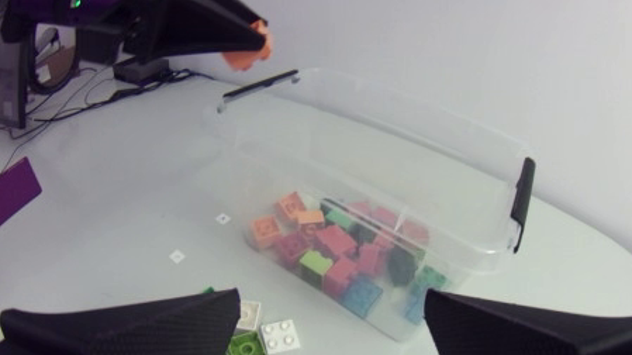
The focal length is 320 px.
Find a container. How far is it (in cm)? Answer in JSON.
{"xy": [382, 197], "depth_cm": 19.3}
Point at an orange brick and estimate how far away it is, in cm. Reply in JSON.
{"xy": [266, 230], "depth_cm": 33.0}
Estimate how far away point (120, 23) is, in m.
0.11
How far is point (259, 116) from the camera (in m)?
0.33
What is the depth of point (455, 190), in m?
0.34
